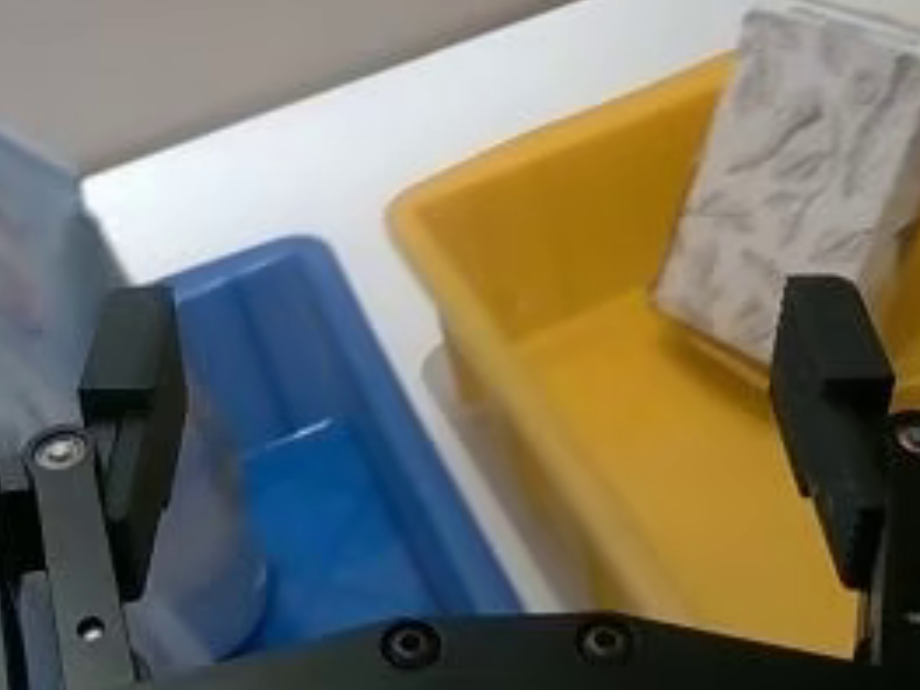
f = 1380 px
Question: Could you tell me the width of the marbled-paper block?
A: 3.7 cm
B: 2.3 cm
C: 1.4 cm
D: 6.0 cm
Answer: D

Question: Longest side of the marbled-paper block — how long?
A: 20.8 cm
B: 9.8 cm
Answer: B

